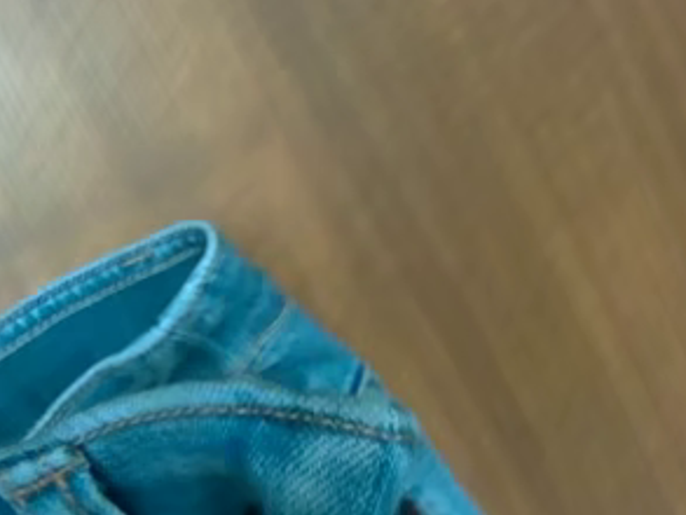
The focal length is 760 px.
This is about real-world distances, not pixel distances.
The distance separating point (682,118) and point (263,200) is roughly 7.7 inches.
The 3D distance between point (497,62) and point (26,92) comes to 6.5 inches.
Relative to the camera, point (26,92) sits at a depth of 8.5 inches.
The estimated depth of point (326,52) from the camera is 10.1 inches.
Along the camera's viewing axis, point (441,106) is 10.8 inches out.
From the viewpoint of this photo, point (263,200) is 9.6 inches away.
In camera coordinates, point (682,118) has a depth of 12.9 inches.
Point (481,464) appears at a camera distance of 11.0 inches.
